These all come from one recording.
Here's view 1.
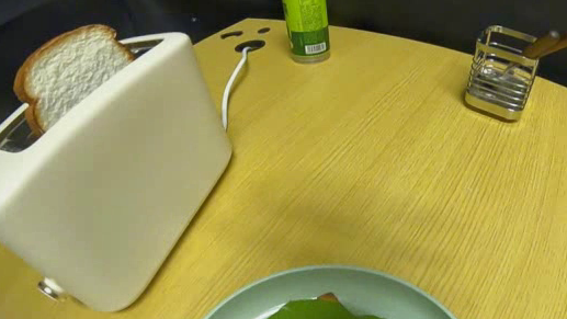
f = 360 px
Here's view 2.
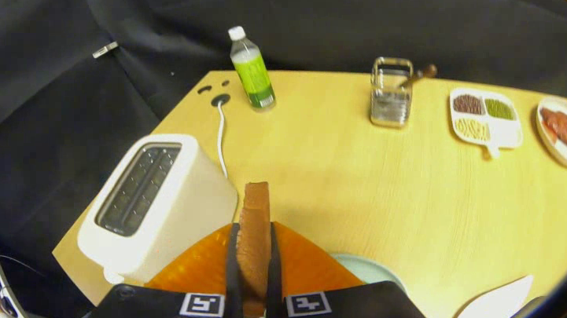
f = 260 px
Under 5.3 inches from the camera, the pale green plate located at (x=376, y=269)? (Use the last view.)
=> No.
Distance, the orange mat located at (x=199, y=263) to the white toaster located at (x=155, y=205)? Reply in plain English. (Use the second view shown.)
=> Going straight from the orange mat located at (x=199, y=263) to the white toaster located at (x=155, y=205) covers 5.9 inches.
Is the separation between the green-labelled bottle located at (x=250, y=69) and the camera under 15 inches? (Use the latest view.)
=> No.
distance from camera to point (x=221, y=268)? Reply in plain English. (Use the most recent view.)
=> Point (x=221, y=268) sits 3.9 inches from the camera.
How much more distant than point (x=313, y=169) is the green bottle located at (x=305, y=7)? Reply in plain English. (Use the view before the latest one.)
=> The distance from the camera to the green bottle located at (x=305, y=7) minus the distance to point (x=313, y=169) comes out to 4.8 inches.
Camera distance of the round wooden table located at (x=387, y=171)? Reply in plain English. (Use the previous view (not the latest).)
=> The range from the camera to the round wooden table located at (x=387, y=171) is 13.1 inches.
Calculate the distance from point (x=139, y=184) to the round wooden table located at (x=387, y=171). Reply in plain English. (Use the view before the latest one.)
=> The vector from point (x=139, y=184) to the round wooden table located at (x=387, y=171) has a length of 8.7 inches.
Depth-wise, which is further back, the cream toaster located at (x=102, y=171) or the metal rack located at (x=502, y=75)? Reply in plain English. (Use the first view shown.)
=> Of the cream toaster located at (x=102, y=171) and the metal rack located at (x=502, y=75), the one with the larger depth is the metal rack.
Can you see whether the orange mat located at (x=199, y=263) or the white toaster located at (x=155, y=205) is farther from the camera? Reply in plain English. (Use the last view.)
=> Measured from the camera, the farther of the orange mat located at (x=199, y=263) and the white toaster located at (x=155, y=205) is the white toaster.
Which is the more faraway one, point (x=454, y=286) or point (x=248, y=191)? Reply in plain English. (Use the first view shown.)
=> Depth comparison of point (x=454, y=286) and point (x=248, y=191): the farther is point (x=248, y=191).
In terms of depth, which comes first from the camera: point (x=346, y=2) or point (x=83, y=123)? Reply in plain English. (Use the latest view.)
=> Between point (x=346, y=2) and point (x=83, y=123), the one that comes first in depth is point (x=346, y=2).
